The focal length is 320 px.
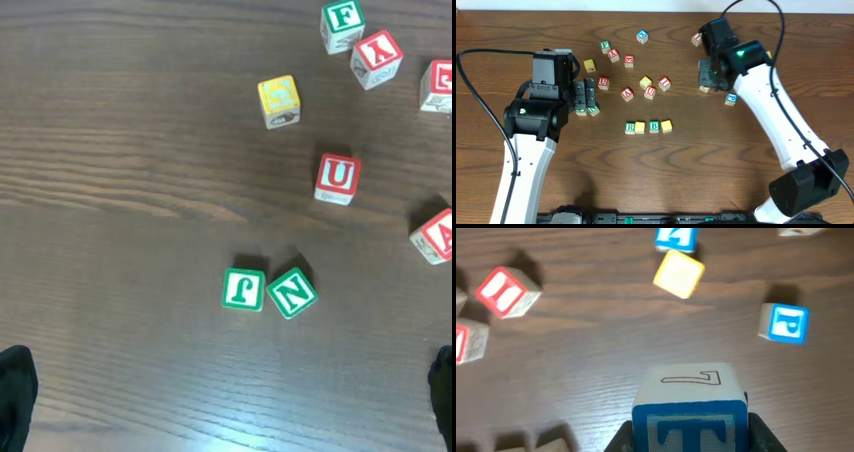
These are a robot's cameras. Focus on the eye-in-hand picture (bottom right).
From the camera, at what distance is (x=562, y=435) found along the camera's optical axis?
0.30 metres

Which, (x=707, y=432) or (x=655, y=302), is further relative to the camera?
(x=655, y=302)

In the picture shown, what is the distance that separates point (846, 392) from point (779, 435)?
0.07 metres

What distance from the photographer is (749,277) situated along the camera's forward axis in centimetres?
27.5

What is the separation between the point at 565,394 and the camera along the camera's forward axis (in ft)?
0.97

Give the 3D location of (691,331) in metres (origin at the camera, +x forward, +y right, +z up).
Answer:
(0.284, 0.034, 0.008)

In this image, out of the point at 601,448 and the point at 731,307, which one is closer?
the point at 731,307

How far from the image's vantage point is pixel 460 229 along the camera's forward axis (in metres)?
0.28

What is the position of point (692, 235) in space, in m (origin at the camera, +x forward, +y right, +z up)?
(0.244, 0.030, 0.082)

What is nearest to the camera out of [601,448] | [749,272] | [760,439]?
[760,439]

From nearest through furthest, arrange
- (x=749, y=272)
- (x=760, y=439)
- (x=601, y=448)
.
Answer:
1. (x=760, y=439)
2. (x=749, y=272)
3. (x=601, y=448)

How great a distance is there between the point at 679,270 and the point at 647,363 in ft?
0.30

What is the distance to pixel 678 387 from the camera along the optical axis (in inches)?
3.58

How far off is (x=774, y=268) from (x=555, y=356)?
0.21 meters

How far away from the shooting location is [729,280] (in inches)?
10.88

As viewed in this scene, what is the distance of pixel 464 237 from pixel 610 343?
15.6 cm

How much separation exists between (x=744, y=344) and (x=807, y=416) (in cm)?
9.2

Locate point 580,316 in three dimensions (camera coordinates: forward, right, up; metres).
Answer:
(0.288, -0.065, 0.021)

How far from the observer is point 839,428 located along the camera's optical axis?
0.939 ft

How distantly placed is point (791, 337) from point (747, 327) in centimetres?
4.3

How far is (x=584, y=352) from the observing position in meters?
0.29

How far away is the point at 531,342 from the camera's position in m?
0.29

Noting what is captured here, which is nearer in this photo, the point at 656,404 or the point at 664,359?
the point at 656,404
